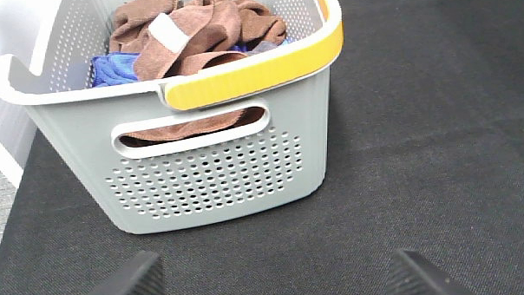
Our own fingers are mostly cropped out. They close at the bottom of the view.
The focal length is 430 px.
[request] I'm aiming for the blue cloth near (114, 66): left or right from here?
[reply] left
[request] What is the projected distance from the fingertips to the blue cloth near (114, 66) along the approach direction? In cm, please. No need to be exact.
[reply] 41 centimetres
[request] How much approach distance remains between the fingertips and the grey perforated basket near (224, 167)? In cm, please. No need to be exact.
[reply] 25 centimetres
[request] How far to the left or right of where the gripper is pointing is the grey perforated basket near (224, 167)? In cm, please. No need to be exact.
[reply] 4 centimetres to the left
